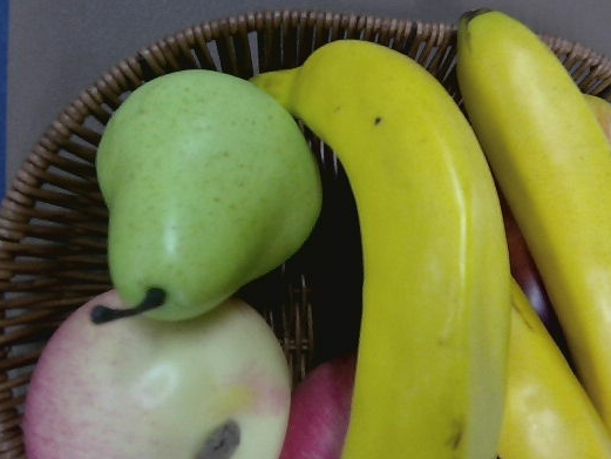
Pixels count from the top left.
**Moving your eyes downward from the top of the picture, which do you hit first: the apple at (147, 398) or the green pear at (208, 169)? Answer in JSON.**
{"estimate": "the green pear"}

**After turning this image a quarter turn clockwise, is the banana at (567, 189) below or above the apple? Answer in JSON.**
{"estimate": "below"}

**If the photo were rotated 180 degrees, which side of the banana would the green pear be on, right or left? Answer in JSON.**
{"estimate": "right"}

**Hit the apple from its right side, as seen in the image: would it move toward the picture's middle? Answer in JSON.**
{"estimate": "no"}

